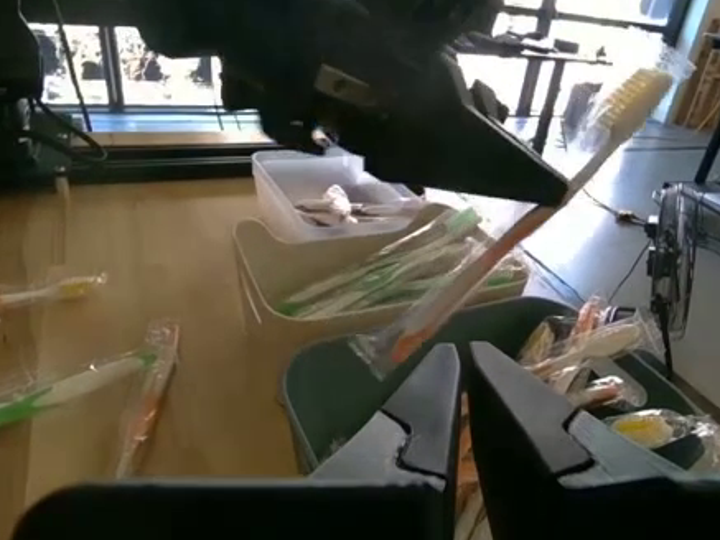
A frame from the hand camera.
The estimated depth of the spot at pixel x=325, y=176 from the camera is 61.1 cm.
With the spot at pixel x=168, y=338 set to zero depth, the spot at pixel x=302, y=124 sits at -20.1 cm.
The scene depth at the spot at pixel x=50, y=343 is 39.6 cm.
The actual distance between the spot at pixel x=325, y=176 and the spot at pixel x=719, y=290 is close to 230.0 cm.
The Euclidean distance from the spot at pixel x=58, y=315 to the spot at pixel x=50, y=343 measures 3.4 cm.
